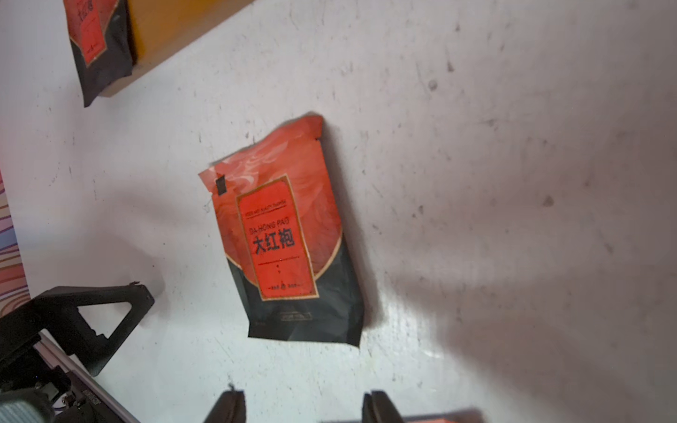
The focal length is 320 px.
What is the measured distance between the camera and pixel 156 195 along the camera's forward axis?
205 millimetres

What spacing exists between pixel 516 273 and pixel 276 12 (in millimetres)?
126

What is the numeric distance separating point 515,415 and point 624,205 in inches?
2.60

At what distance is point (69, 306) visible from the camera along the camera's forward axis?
0.205 m

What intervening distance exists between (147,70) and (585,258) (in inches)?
8.93

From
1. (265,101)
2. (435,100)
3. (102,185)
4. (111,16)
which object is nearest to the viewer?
(435,100)

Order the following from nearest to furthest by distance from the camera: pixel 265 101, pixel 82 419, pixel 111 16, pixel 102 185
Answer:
pixel 265 101
pixel 111 16
pixel 102 185
pixel 82 419

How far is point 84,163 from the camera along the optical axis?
266mm

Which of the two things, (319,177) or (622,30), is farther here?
(319,177)

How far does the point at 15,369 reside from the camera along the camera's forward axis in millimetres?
186

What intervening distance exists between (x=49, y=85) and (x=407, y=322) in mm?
378

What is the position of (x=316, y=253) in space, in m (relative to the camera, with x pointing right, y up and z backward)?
(-0.010, -0.017, -0.131)

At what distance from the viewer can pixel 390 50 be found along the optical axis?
0.109 meters

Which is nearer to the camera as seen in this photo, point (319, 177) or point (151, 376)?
point (319, 177)

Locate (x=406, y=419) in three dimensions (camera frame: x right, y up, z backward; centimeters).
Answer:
(2.7, -7.8, -12.5)

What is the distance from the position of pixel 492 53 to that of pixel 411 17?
27 millimetres

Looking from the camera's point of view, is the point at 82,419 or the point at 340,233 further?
the point at 82,419

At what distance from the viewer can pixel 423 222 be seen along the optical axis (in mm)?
111

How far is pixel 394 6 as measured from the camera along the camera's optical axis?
0.107 m

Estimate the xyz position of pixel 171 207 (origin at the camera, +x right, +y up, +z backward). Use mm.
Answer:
(-109, 2, -197)

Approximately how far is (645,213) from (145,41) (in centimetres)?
22.0

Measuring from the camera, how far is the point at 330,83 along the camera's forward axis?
12.3cm

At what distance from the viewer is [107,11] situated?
6.97 inches
